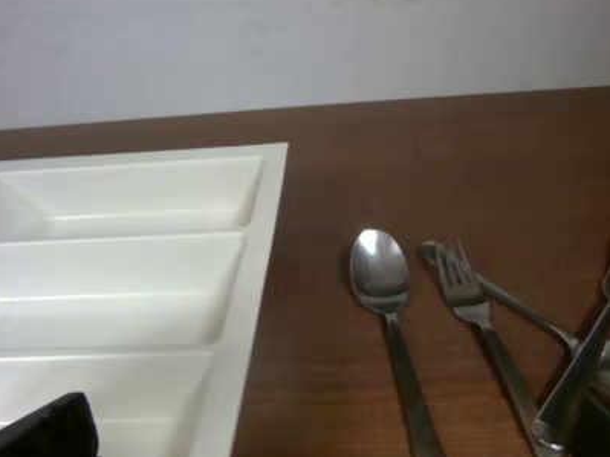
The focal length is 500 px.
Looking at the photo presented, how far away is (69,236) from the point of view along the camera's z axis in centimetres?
45.0

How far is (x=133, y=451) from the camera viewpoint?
0.272 metres

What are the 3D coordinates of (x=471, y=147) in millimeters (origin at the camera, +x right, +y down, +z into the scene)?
(170, -83, 499)

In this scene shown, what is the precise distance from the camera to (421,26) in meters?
0.562

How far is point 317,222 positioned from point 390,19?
283 mm

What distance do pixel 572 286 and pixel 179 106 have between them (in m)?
0.494

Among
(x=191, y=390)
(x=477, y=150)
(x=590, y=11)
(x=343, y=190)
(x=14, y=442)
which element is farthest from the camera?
(x=590, y=11)

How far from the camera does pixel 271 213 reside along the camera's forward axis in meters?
0.353

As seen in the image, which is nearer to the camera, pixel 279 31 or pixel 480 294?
pixel 480 294

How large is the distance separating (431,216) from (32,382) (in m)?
0.305

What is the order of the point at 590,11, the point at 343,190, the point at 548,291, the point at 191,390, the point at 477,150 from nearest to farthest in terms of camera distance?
1. the point at 191,390
2. the point at 548,291
3. the point at 343,190
4. the point at 477,150
5. the point at 590,11

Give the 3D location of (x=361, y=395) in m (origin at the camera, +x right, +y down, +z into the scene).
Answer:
(0.033, 0.097, 0.284)

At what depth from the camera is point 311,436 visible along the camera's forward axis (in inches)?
10.50

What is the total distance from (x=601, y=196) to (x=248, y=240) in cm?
30.3

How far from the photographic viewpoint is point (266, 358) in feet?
1.028

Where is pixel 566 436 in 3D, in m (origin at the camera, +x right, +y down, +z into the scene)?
(0.135, 0.107, 0.244)

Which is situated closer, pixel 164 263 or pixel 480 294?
pixel 480 294

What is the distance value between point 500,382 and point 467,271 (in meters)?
0.093

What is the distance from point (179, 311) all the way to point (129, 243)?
0.059 m

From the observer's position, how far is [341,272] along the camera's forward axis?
0.369m

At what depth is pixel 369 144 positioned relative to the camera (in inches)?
20.62

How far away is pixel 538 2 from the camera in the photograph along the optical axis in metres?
0.540

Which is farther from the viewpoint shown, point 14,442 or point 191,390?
point 191,390
